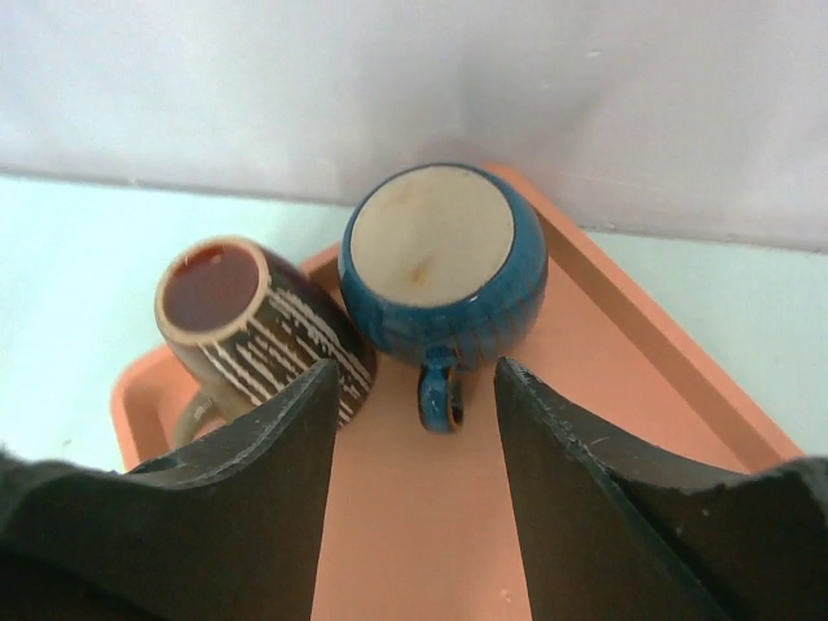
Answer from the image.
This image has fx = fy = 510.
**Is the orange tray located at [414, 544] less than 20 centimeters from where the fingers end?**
Yes

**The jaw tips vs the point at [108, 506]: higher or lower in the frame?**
The jaw tips are higher in the frame.

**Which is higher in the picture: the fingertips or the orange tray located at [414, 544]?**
In the picture, the fingertips appear higher than the orange tray located at [414, 544].

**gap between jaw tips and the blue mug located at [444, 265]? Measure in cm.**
That's about 4.9 centimeters.

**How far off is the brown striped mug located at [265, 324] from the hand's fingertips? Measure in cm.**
Approximately 5.3 centimeters.

